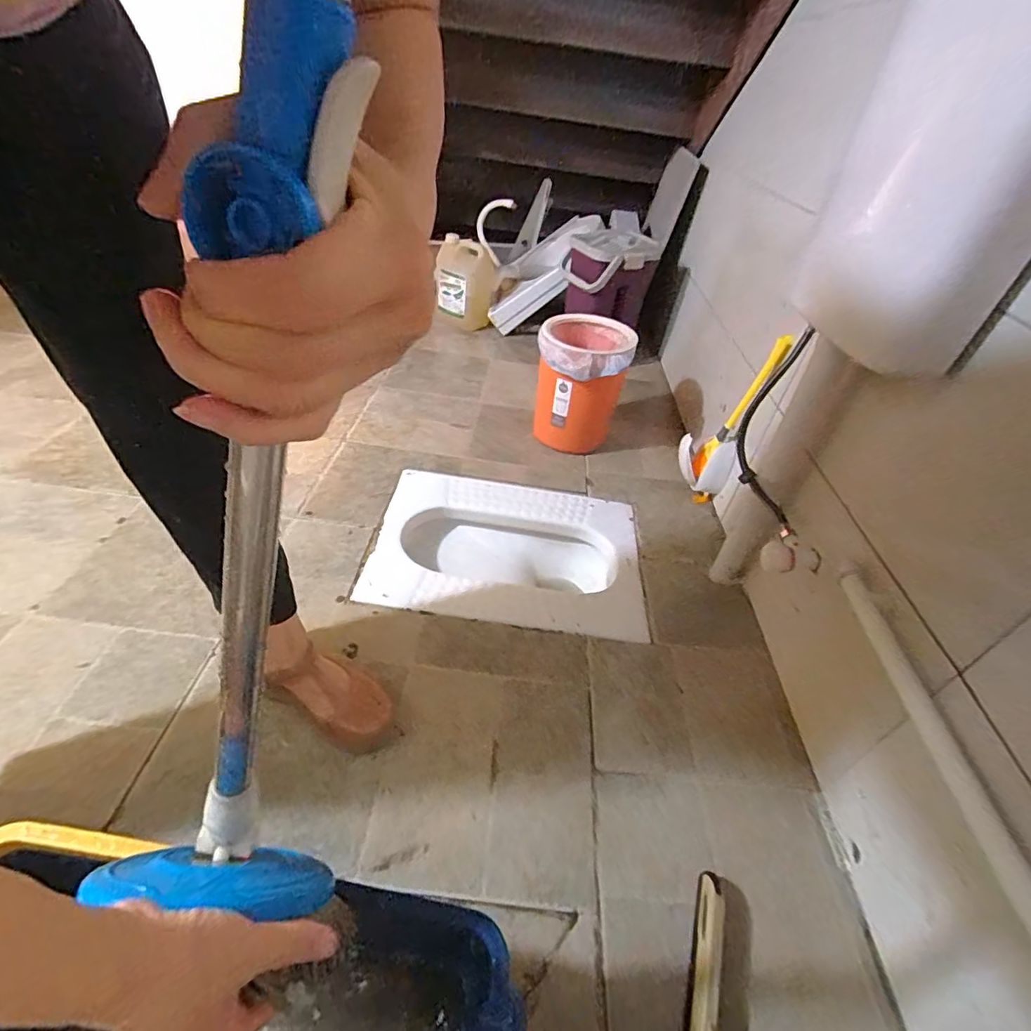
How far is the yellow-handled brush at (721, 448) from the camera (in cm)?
119.7
